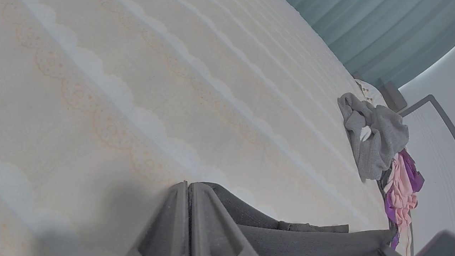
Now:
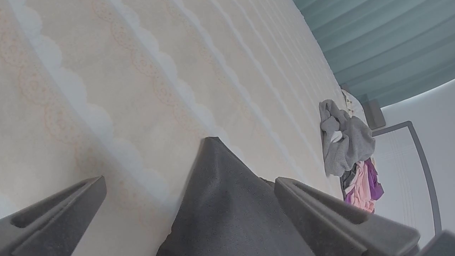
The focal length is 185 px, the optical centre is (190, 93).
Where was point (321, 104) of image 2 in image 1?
[339, 100]
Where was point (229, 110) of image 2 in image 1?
[222, 138]
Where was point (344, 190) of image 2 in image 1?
[383, 190]
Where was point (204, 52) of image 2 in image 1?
[177, 65]
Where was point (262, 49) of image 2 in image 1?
[259, 50]
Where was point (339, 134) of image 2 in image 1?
[367, 130]
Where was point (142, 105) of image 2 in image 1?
[75, 156]
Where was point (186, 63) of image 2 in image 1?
[147, 84]
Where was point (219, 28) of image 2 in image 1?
[196, 33]
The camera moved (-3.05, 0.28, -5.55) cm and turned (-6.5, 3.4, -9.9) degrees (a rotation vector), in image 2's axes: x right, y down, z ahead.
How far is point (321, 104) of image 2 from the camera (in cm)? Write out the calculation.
Same point in image 1: (339, 100)
Lens distortion: too large to triangulate
Depth ~ 47.0 cm
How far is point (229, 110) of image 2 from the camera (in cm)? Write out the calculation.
Same point in image 1: (222, 138)
Lens distortion: small
With the camera's turn undone = (222, 138) rotated by (6.5, -3.4, 9.9) degrees = (204, 120)
Shift in x = 204 - 229 = -25 px
Pixels from centre = 204 - 190 = 14 px
Depth = (focal length * move right - pixels from centre * move ahead) / shift = (185 * (-3.05) - 14 * (-5.55)) / (-25) = (-564.25 - (-77.7)) / (-25) = -486.55 / (-25) = 19.5 cm
